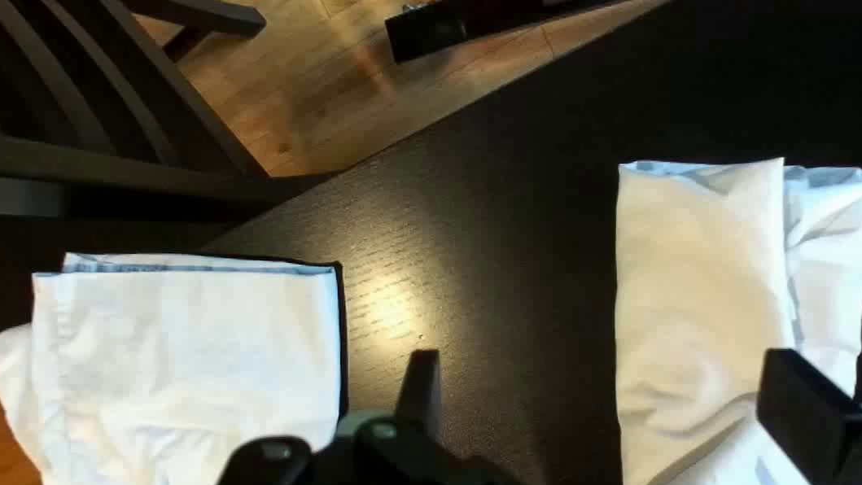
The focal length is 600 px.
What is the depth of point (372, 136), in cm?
123.9
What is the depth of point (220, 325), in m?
0.45
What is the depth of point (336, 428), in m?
0.47
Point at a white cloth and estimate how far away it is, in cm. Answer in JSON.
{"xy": [750, 237], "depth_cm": 36.0}
